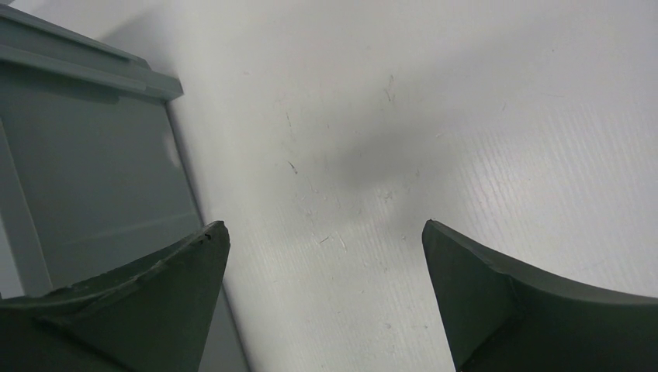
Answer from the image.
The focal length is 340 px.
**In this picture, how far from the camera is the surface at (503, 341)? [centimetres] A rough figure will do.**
Somewhere near 8 cm.

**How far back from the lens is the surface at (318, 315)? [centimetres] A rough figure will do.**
Looks like 30 cm.

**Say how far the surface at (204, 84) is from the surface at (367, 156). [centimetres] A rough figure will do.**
Estimated: 17 cm.

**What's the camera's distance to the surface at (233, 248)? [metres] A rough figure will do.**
Somewhere near 0.32 m.

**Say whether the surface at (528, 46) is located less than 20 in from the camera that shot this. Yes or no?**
yes

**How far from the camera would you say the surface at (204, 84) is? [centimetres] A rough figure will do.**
31 cm.

